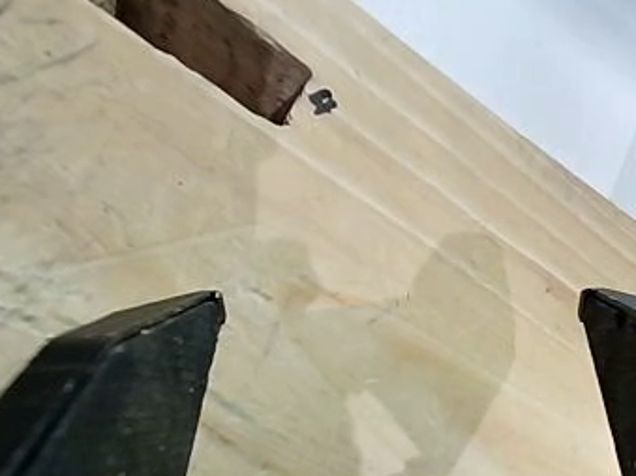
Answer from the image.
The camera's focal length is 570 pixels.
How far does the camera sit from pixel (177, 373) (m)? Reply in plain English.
0.085 metres, roughly.
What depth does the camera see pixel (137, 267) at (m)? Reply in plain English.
0.110 metres or so.
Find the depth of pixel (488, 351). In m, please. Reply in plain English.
0.127 metres from the camera.
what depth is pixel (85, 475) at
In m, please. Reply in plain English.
Approximately 0.065 metres.
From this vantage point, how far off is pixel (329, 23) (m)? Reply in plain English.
Approximately 0.137 metres.
